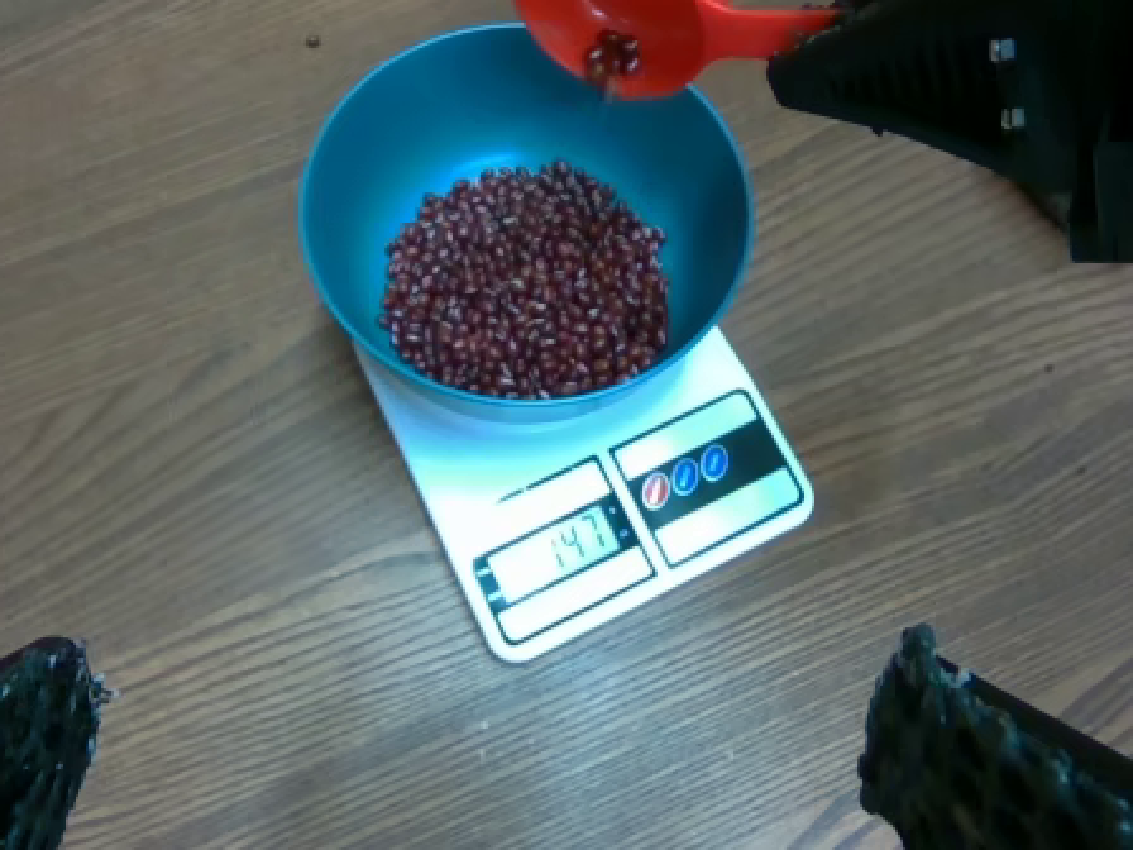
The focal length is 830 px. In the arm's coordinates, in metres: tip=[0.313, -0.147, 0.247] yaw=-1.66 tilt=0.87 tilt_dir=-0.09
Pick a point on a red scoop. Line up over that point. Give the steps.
Red scoop: at (623, 11)
Going straight down, the gripper lands at: (486, 740)
Offset right in the picture ≈ 0.039 m
Offset up in the picture ≈ 0.195 m
Picture right, in the arm's axes = (cos(yaw), sin(yaw)) = (cos(-1.66), sin(-1.66)) = (-0.089, -0.996)
Picture up, in the arm's axes = (-sin(yaw), cos(yaw)) = (0.996, -0.089)
Move = offset right × picture right + offset up × picture up = 0.039 × (-0.089, -0.996) + 0.195 × (0.996, -0.089) = (0.191, -0.056) m
Goal = tip + move = (0.313, -0.147) + (0.191, -0.056) = (0.504, -0.203) m
Length of the move = √(0.191² + (-0.056)²) = 0.199 m
Lined up before moving (within 0.02 m)? 0.199 ≥ 0.02, so no
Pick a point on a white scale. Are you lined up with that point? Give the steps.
White scale: at (623, 527)
Going straight down, the gripper lands at: (486, 740)
Offset right in the picture ≈ 0.056 m
Offset up in the picture ≈ 0.082 m
Picture right, in the arm's axes = (cos(yaw), sin(yaw)) = (cos(-1.66), sin(-1.66)) = (-0.089, -0.996)
Picture up, in the arm's axes = (-sin(yaw), cos(yaw)) = (0.996, -0.089)
Move = offset right × picture right + offset up × picture up = 0.056 × (-0.089, -0.996) + 0.082 × (0.996, -0.089) = (0.077, -0.063) m
Goal = tip + move = (0.313, -0.147) + (0.077, -0.063) = (0.390, -0.210) m
Length of the move = √(0.077² + (-0.063)²) = 0.099 m
Lined up (within 0.02 m)? 0.099 ≥ 0.02, so no
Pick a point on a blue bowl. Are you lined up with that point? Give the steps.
Blue bowl: at (529, 218)
Going straight down, the gripper lands at: (486, 740)
Offset right in the picture ≈ 0.017 m
Offset up in the picture ≈ 0.211 m
Picture right, in the arm's axes = (cos(yaw), sin(yaw)) = (cos(-1.66), sin(-1.66)) = (-0.089, -0.996)
Picture up, in the arm's axes = (-sin(yaw), cos(yaw)) = (0.996, -0.089)
Move = offset right × picture right + offset up × picture up = 0.017 × (-0.089, -0.996) + 0.211 × (0.996, -0.089) = (0.209, -0.036) m
Goal = tip + move = (0.313, -0.147) + (0.209, -0.036) = (0.522, -0.183) m
Length of the move = √(0.209² + (-0.036)²) = 0.212 m
Lined up (within 0.02 m)? 0.212 ≥ 0.02, so no
